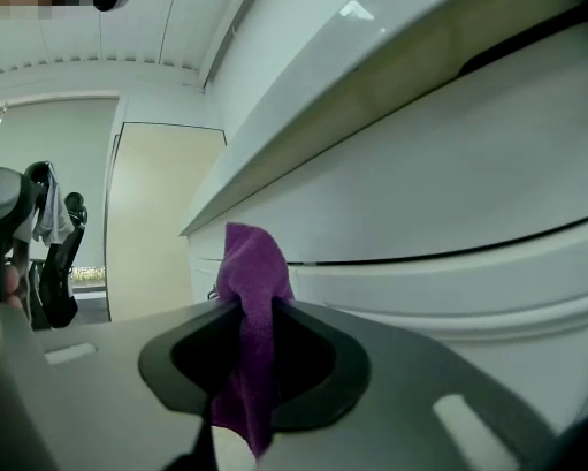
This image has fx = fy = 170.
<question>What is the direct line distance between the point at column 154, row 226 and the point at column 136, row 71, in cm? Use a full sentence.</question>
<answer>The segment joining the point at column 154, row 226 and the point at column 136, row 71 has a length of 213.7 centimetres.</answer>
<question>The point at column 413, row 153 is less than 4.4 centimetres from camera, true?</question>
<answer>no</answer>
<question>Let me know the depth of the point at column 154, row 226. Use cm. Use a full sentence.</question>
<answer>The distance between the lens and the point at column 154, row 226 is 89.1 centimetres.</answer>
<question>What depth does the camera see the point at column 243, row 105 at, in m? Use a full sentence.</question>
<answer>The point at column 243, row 105 sits 1.138 metres from the camera.</answer>
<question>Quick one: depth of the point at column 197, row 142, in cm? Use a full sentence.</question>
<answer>The camera is separated from the point at column 197, row 142 by 120.4 centimetres.</answer>
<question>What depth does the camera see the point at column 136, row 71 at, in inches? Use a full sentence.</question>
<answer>The point at column 136, row 71 sits 39.1 inches from the camera.</answer>
